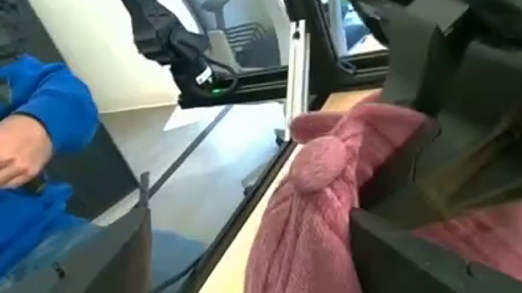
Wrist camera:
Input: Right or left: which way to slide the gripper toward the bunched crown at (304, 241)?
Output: right
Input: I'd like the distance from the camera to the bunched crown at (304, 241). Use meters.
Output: 0.102
